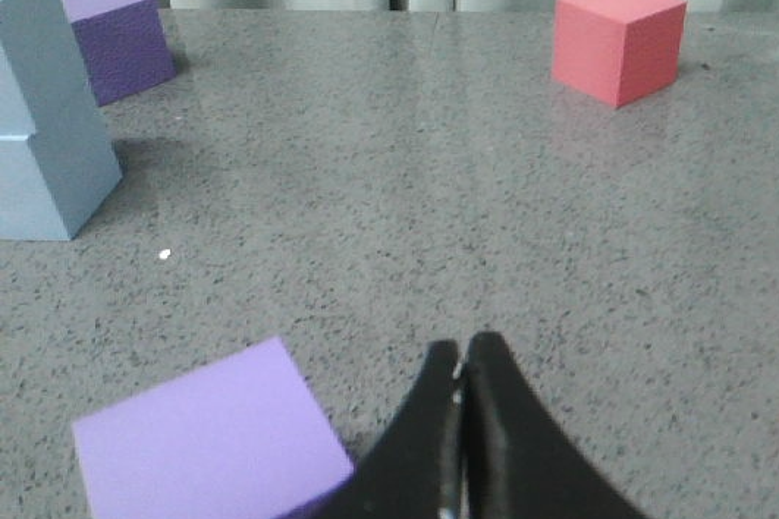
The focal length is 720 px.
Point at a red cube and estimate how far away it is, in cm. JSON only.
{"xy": [618, 28], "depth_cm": 45.3}
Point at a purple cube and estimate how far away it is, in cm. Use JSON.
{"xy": [207, 466], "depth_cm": 19.2}
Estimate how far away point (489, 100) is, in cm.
49.2
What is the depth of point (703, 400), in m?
0.281
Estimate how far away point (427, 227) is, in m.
0.374
